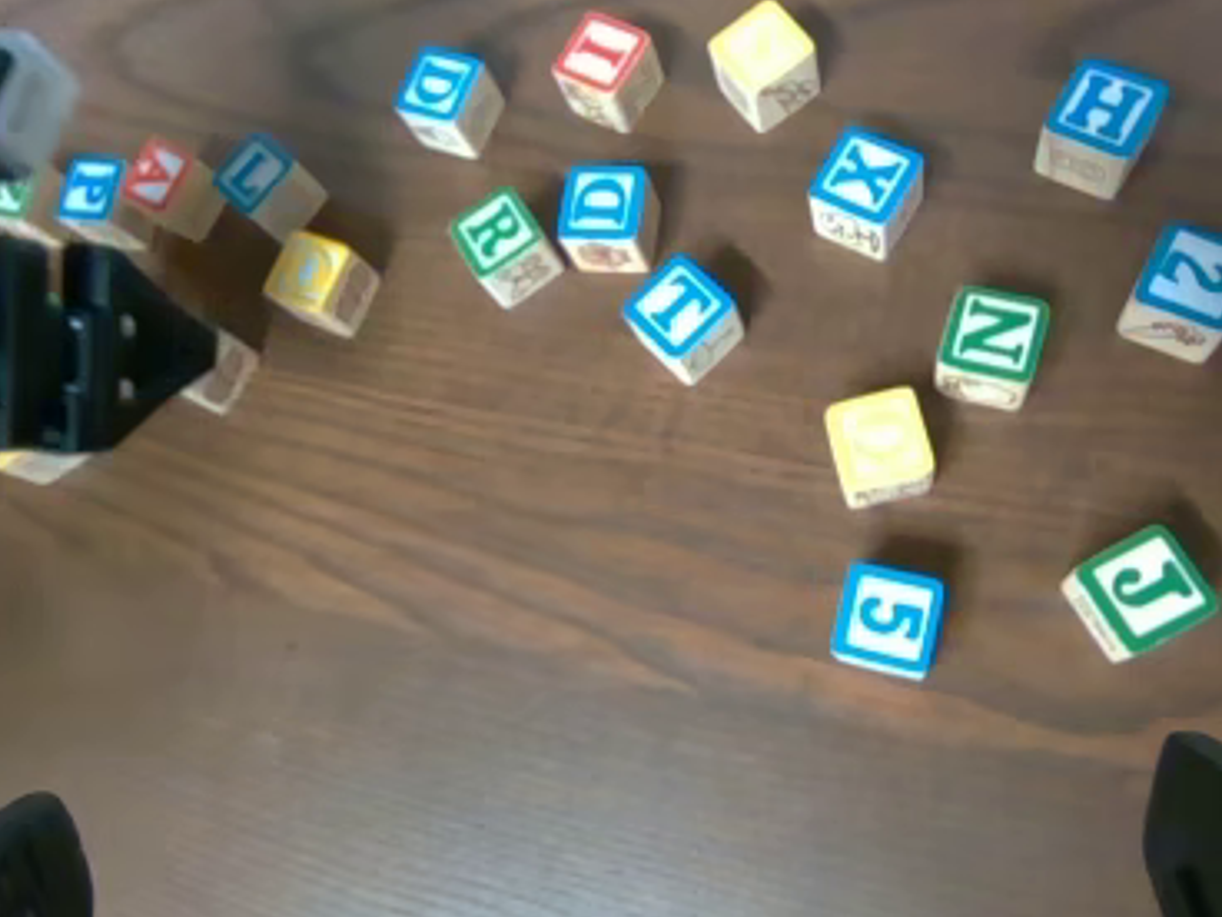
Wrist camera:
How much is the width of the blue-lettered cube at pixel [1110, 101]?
31 millimetres
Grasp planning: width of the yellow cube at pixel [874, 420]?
31 millimetres
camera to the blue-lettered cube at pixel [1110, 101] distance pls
363 millimetres
